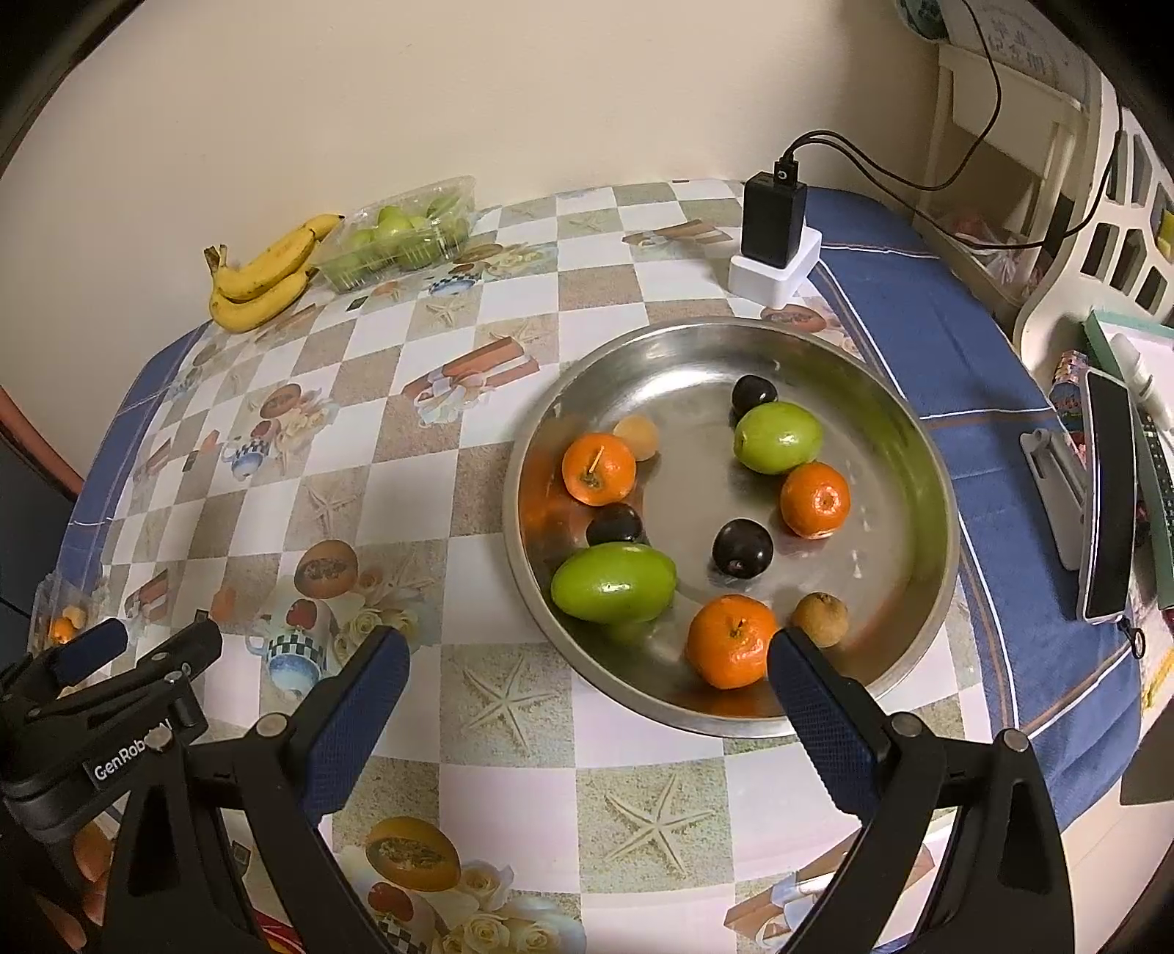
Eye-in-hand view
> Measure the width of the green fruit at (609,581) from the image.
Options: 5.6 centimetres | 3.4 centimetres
3.4 centimetres
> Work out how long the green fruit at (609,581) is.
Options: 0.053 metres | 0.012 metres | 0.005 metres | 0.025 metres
0.053 metres
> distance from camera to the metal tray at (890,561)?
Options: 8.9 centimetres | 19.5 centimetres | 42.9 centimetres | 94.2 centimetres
19.5 centimetres
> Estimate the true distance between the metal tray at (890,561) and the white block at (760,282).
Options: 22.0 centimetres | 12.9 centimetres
22.0 centimetres
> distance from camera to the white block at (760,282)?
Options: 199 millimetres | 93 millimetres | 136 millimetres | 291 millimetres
291 millimetres
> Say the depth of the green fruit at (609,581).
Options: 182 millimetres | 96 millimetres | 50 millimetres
182 millimetres
